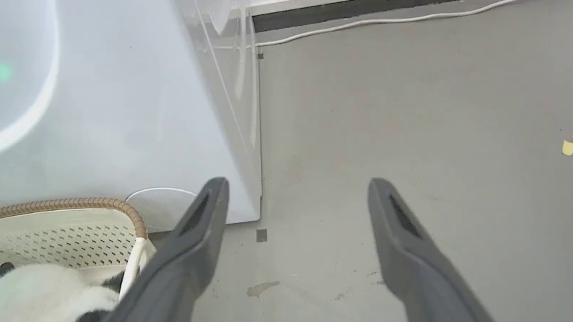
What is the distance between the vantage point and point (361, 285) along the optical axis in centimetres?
46.8

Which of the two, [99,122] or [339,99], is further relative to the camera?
[339,99]

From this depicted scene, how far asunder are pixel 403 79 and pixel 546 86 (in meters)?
0.26

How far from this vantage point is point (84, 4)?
9.69 inches

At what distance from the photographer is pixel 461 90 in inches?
25.88

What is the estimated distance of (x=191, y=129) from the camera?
1.146 feet

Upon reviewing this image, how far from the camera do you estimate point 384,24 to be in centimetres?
81.2

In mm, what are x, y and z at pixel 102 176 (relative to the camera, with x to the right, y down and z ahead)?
(-211, 18, 400)

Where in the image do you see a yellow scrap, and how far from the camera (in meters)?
[569,144], 0.557 meters

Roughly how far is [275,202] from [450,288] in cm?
49.8

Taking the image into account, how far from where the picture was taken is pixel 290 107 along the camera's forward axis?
694 mm

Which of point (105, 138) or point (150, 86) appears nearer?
point (150, 86)

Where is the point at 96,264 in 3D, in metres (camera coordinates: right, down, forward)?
(-0.282, 0.154, 0.514)

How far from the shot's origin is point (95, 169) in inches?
15.31

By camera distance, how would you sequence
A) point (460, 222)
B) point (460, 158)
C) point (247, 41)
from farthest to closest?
point (247, 41) → point (460, 158) → point (460, 222)

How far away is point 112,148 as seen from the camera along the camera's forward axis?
1.195ft

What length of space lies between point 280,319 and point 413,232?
1.364 feet

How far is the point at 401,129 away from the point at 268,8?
1.429 feet

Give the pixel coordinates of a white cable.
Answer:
[404,21]
